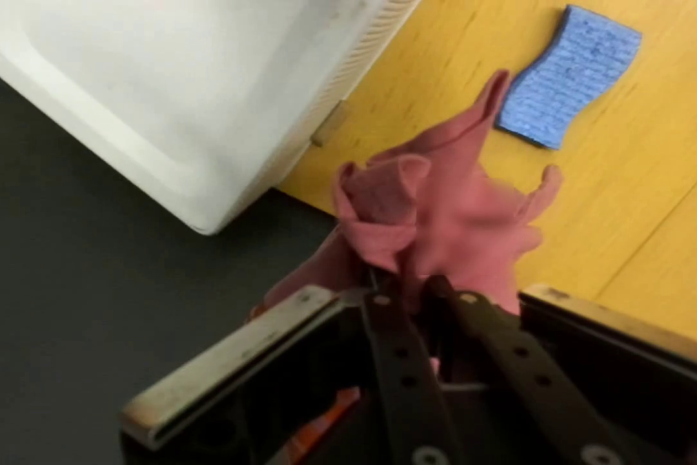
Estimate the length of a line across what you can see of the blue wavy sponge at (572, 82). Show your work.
Physical size ≈ 6.4 cm
Edge pixels: (537, 57), (595, 99)
Size in the image = √((595 − 537)² + (99 − 57)²) = 72 px
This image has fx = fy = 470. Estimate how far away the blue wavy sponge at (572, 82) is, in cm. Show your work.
Distance from the camera = focal length × physical size / size in the image = 470 × 6.4 / 72 = 41.8 cm
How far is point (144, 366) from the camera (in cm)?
66.6
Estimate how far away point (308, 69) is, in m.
0.322
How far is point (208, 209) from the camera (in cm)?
40.1
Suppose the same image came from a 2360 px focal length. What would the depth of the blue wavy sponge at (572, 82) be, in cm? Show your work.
Distance from the camera = focal length × physical size / size in the image = 2360 × 6.4 / 72 = 209.8 cm
